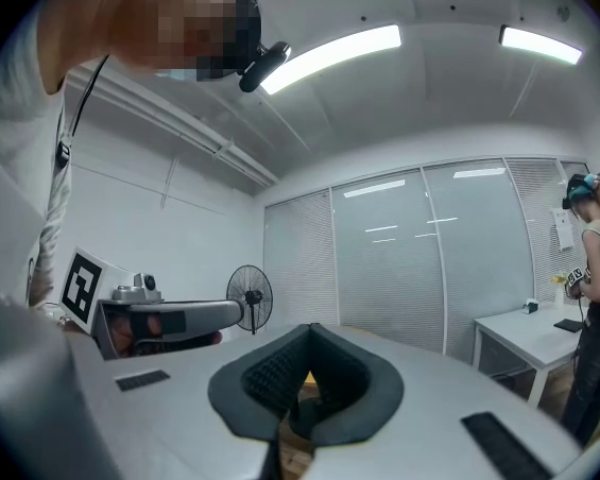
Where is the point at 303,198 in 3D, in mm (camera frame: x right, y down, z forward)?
(41, -571, 2156)

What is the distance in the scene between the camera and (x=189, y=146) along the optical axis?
1.754m

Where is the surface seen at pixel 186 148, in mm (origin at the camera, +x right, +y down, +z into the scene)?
(-1480, -1200, 1717)

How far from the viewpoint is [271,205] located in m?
2.437

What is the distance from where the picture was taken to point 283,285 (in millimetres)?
2088

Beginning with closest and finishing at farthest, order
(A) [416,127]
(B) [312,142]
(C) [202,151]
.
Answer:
(A) [416,127]
(C) [202,151]
(B) [312,142]

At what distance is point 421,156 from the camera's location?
1446mm

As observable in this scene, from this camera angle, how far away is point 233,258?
2.120m

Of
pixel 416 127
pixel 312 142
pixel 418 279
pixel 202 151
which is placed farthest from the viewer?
pixel 312 142

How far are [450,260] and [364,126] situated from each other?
6.435 ft

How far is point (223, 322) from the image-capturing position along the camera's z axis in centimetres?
13.5

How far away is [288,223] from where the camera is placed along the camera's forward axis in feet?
7.263

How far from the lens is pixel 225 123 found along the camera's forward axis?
2.057 meters

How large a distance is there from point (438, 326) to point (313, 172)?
233.3cm

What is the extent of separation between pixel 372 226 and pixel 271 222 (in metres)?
1.423

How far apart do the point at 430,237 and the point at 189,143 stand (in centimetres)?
305.2

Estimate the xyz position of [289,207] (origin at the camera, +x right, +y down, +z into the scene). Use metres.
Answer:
(-0.151, -0.458, 2.253)

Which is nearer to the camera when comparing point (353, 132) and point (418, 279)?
point (418, 279)

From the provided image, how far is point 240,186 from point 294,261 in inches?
59.07

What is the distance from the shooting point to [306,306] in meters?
1.860

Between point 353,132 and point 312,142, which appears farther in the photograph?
point 312,142

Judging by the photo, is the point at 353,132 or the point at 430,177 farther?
the point at 353,132

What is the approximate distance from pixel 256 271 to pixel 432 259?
6.498 ft
